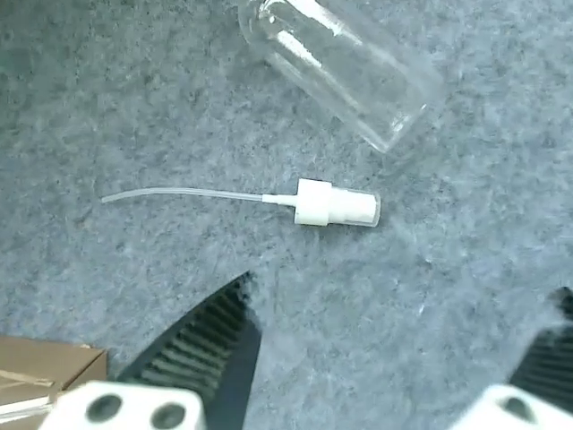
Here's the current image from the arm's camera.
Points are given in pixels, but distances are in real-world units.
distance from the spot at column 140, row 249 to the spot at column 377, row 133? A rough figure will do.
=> 6 in
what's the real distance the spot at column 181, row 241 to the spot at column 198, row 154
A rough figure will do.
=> 2 in
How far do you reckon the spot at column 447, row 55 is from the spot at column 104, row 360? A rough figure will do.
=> 10 in
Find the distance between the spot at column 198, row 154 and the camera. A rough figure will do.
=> 8 in
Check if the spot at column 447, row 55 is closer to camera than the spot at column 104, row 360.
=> Yes
